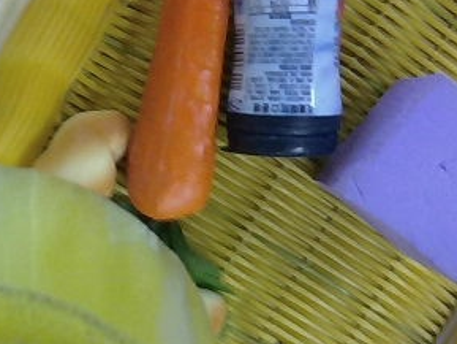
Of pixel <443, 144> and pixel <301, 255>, pixel <443, 144> is higher.
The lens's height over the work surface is 13.5 inches.
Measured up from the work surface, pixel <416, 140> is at 2.4 inches.
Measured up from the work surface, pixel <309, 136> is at 2.0 inches.
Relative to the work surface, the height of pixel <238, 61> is 1.4 inches.
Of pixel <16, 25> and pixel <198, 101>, pixel <16, 25> is higher.
